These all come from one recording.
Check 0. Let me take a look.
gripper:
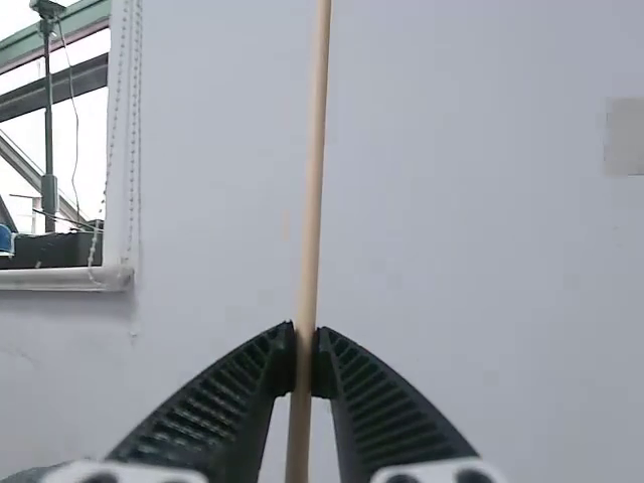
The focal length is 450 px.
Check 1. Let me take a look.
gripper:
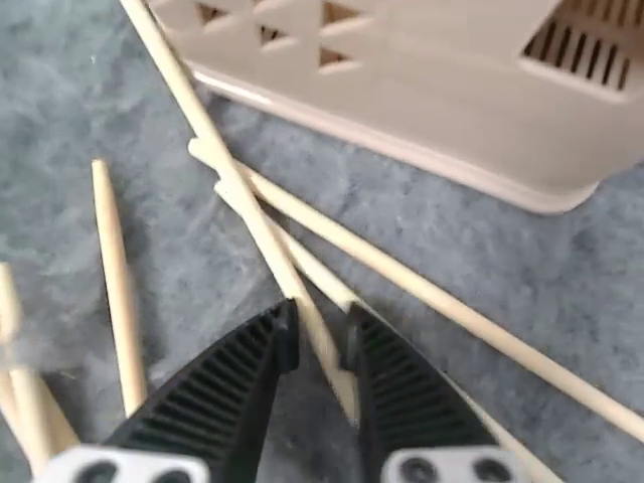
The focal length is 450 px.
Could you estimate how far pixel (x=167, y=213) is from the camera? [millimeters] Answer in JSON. {"result_mm": 136}
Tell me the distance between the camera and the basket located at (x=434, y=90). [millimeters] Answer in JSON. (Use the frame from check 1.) {"result_mm": 106}
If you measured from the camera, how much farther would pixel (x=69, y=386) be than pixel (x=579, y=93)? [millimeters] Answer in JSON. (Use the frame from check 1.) {"result_mm": 34}
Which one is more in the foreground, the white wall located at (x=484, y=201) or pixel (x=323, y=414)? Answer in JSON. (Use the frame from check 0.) {"result": "white wall located at (x=484, y=201)"}
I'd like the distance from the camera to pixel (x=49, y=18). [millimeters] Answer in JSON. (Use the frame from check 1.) {"result_mm": 148}
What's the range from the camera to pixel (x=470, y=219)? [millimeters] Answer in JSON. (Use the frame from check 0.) {"result_mm": 390}
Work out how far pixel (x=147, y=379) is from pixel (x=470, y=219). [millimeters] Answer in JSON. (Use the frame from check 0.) {"result_mm": 423}
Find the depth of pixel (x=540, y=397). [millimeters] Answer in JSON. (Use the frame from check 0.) {"result_mm": 371}
